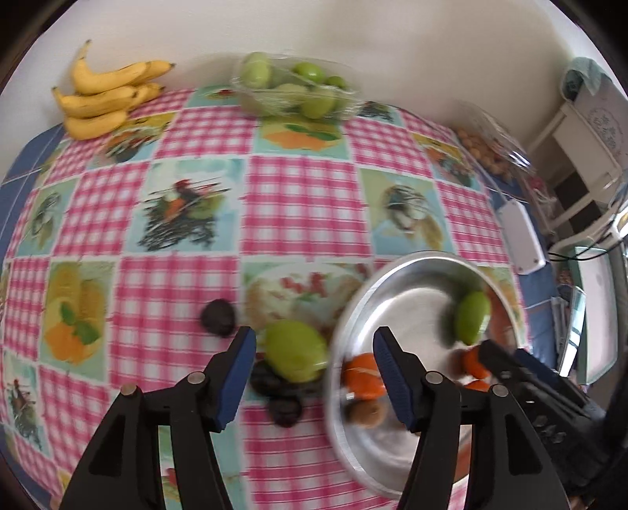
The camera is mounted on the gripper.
(1) Distance of the green fruit at (296,355) from the lens?
Solution: approx. 5.8 inches
(2) closer to camera: the surface at (407,89) or the surface at (443,254)?
Solution: the surface at (443,254)
(3) Find the distance between the surface at (365,90) and the camera.
Solution: approx. 13.6 inches
(4) Estimate the distance between the camera and the surface at (212,405).
Solution: approx. 2.6 inches
(5) the depth at the surface at (485,209)?
Solution: approx. 12.1 inches
(6) Has the surface at (484,149) got more than 30 inches of space between it and the camera? Yes or no?
Solution: no
(7) What's the depth of the surface at (424,303) in this frame?
Solution: approx. 8.7 inches
